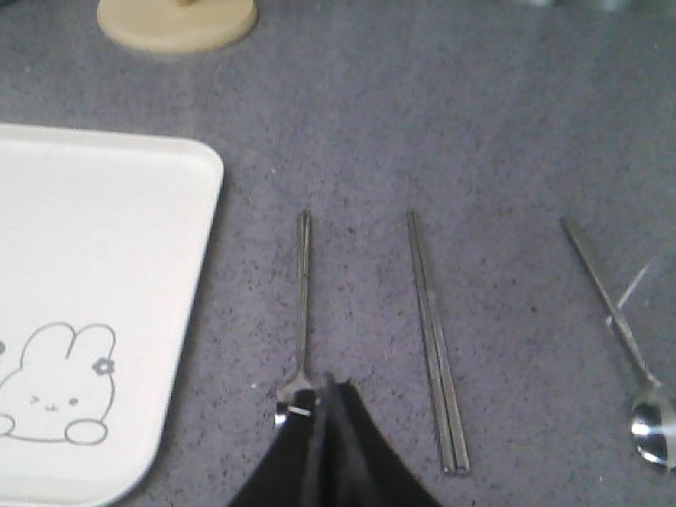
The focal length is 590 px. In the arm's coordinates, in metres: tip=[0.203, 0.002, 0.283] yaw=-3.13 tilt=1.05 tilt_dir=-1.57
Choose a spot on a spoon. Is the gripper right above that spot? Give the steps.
Spoon: pixel (622, 330)
Spot straight below the gripper: below the picture
Offset right in the picture ≈ 0.178 m
Offset up in the picture ≈ 0.147 m
Picture right, in the arm's axes = (cos(yaw), sin(yaw)) = (cos(-3.13), sin(-3.13)) = (-1.000, -0.012)
Picture up, in the arm's axes = (-sin(yaw), cos(yaw)) = (0.012, -1.000)
Move = offset right * picture right + offset up * picture up = 0.178 * (-1.000, -0.012) + 0.147 * (0.012, -1.000) = (-0.176, -0.149) m
New position = tip + move = (0.203, 0.002) + (-0.176, -0.149) = (0.027, -0.147) m
Distance to move = sqrt((-0.176)^2 + (-0.149)^2) = 0.231 m
Lined up (within 0.02 m)? 0.231 >= 0.02, so no
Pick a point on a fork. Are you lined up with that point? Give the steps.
Fork: pixel (302, 281)
Spot straight below the gripper: below the picture
Offset right in the picture ≈ -0.012 m
Offset up in the picture ≈ 0.180 m
Picture right, in the arm's axes = (cos(yaw), sin(yaw)) = (cos(-3.13), sin(-3.13)) = (-1.000, -0.012)
Picture up, in the arm's axes = (-sin(yaw), cos(yaw)) = (0.012, -1.000)
Move = offset right * picture right + offset up * picture up = -0.012 * (-1.000, -0.012) + 0.180 * (0.012, -1.000) = (0.014, -0.180) m
New position = tip + move = (0.203, 0.002) + (0.014, -0.180) = (0.217, -0.178) m
Distance to move = sqrt(0.014^2 + (-0.180)^2) = 0.181 m
Lined up (within 0.02 m)? 0.181 >= 0.02, so no
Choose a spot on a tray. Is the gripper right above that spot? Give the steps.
Tray: pixel (58, 238)
Spot straight below the gripper: below the picture
Offset right in the picture ≈ -0.168 m
Offset up in the picture ≈ 0.210 m
Picture right, in the arm's axes = (cos(yaw), sin(yaw)) = (cos(-3.13), sin(-3.13)) = (-1.000, -0.012)
Picture up, in the arm's axes = (-sin(yaw), cos(yaw)) = (0.012, -1.000)
Move = offset right * picture right + offset up * picture up = -0.168 * (-1.000, -0.012) + 0.210 * (0.012, -1.000) = (0.171, -0.208) m
New position = tip + move = (0.203, 0.002) + (0.171, -0.208) = (0.374, -0.206) m
Distance to move = sqrt(0.171^2 + (-0.208)^2) = 0.269 m
Lined up (within 0.02 m)? 0.269 >= 0.02, so no
